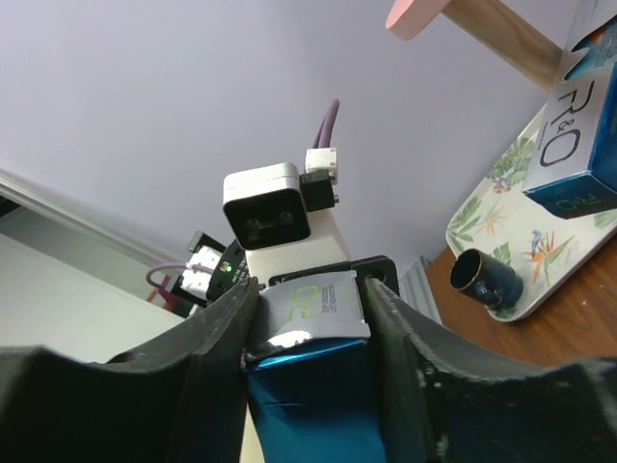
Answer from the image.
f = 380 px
Q1. Measured horizontally, which side edge of the photo is a shorter distance from the blue-and-silver cardboard toothpaste box at [571, 178]: right or left?
A1. Right.

Q2. Would the centre of the photo get closer to the blue-and-silver cardboard toothpaste box at [571, 178] if the blue-and-silver cardboard toothpaste box at [571, 178] were nudged slightly rightward?
A2. No.

Q3. If the camera panned left, would the dark cup's distance from the centre of the view grow?
A3. Yes.

